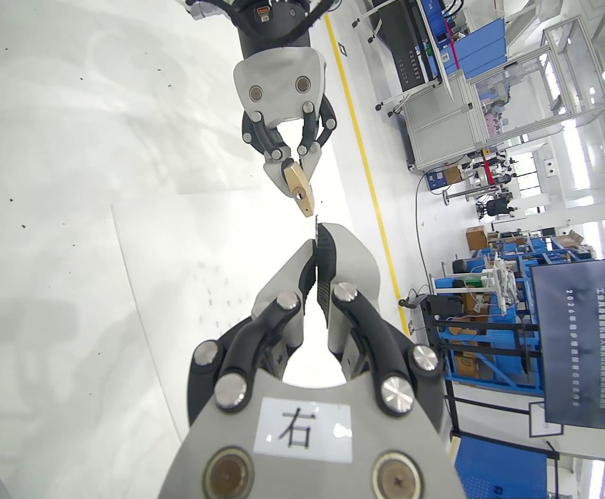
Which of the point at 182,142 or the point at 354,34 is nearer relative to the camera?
the point at 182,142

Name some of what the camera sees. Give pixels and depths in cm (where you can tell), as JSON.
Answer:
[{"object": "key", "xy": [316, 228]}, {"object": "padlock", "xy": [298, 188], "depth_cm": 20.4}]

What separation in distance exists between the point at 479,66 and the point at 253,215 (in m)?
6.85

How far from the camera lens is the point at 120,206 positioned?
243 mm

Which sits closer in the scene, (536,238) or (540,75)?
(540,75)

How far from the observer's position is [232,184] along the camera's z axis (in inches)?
13.62

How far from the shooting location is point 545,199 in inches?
203.52

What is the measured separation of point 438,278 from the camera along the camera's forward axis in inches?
132.39

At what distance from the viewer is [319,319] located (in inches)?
16.86

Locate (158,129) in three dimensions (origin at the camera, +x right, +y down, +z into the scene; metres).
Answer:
(-0.196, -0.143, 0.283)

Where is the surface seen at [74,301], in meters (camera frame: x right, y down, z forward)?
(-0.234, 0.064, 0.206)

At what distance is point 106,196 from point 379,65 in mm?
3779

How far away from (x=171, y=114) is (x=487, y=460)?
13.289ft

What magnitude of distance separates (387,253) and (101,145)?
2372mm

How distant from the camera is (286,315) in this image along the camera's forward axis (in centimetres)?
8.4

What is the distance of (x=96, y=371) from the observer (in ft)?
0.68

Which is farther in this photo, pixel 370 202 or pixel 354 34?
pixel 354 34

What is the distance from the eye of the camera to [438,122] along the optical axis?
2886 millimetres
